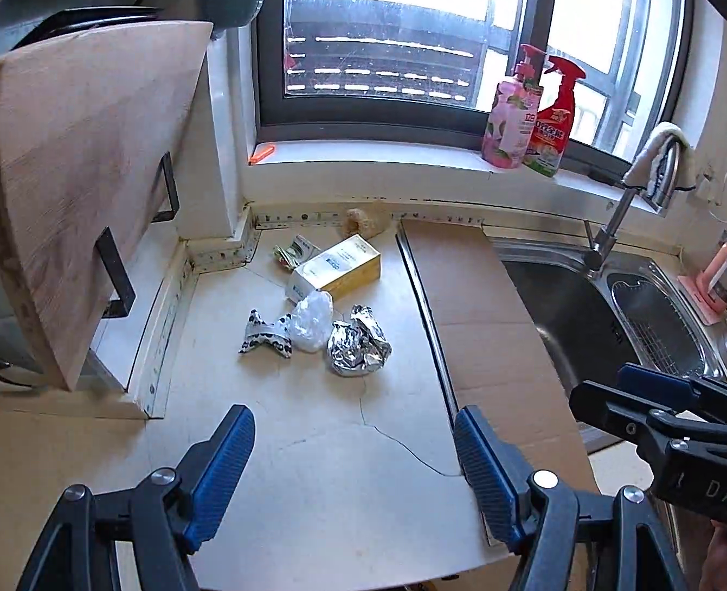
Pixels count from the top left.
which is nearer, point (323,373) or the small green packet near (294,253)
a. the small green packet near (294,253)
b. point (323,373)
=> b. point (323,373)
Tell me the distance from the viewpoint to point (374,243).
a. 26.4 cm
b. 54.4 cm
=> b. 54.4 cm
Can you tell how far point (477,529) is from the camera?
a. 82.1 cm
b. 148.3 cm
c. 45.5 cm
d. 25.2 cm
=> d. 25.2 cm
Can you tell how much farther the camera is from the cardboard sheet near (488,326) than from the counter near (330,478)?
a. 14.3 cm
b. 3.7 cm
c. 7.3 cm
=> a. 14.3 cm
